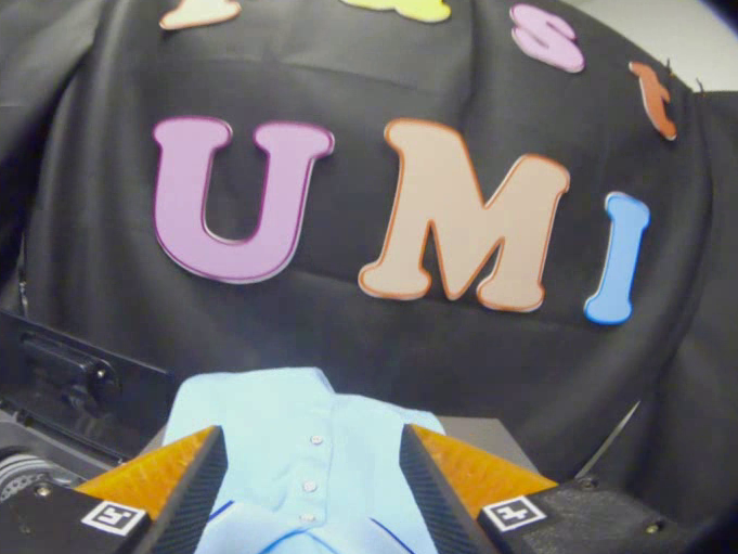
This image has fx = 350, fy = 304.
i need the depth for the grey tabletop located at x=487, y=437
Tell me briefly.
341 millimetres from the camera.
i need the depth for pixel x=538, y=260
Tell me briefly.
532 millimetres from the camera.
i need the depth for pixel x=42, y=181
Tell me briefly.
401 millimetres from the camera.
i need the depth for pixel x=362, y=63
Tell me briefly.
457 millimetres from the camera.
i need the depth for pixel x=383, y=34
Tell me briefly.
448 millimetres from the camera.
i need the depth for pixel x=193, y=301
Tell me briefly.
519 millimetres from the camera.
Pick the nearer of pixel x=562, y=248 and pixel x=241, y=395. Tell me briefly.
pixel x=241, y=395
